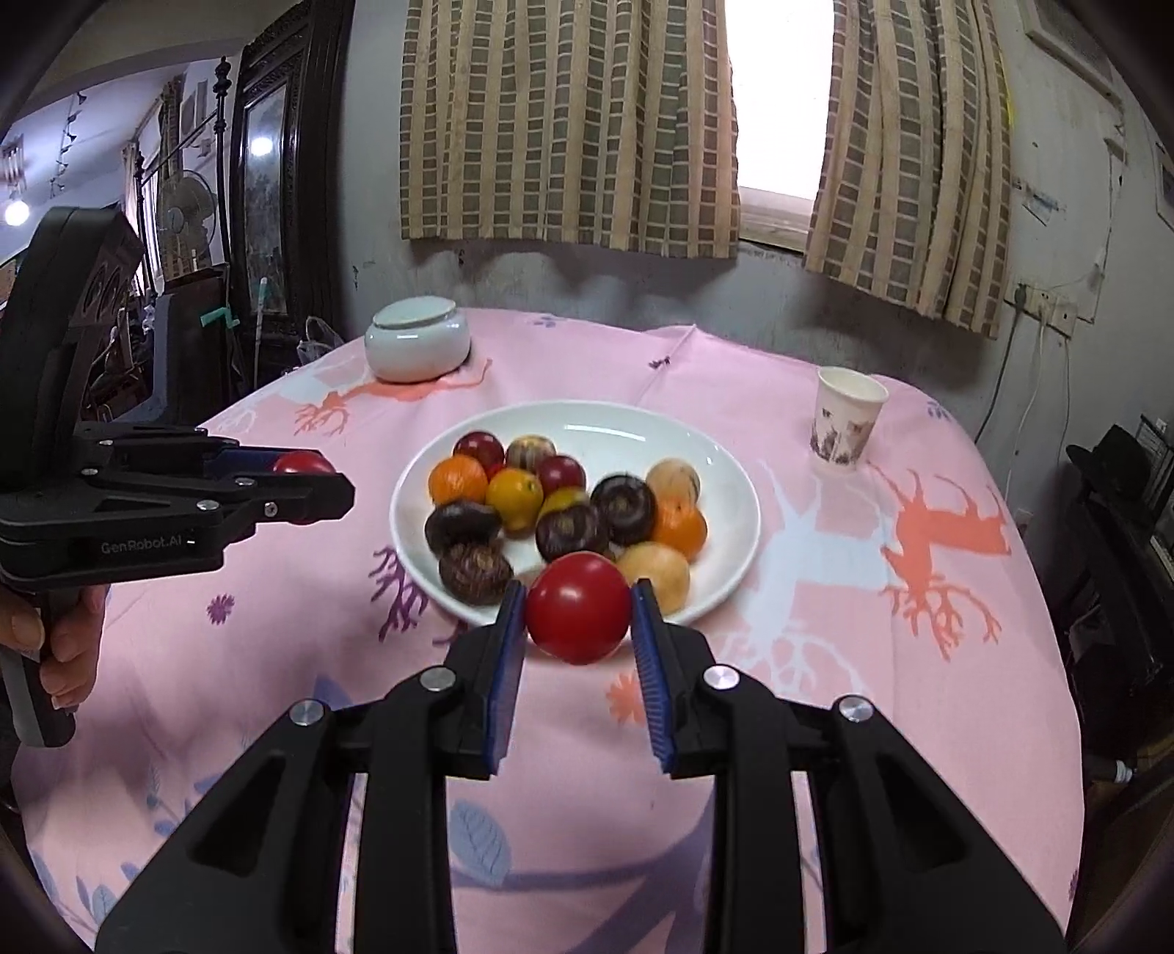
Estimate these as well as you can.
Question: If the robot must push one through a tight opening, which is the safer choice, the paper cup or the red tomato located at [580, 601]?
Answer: the red tomato

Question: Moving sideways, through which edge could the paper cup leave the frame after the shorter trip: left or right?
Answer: right

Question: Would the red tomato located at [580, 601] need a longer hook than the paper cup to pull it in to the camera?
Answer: no

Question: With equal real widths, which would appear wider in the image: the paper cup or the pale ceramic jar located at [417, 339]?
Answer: the paper cup

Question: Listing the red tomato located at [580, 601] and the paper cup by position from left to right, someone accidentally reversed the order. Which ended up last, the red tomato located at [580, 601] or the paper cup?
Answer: the red tomato

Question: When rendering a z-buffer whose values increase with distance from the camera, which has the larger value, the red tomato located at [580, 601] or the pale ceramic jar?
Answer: the pale ceramic jar

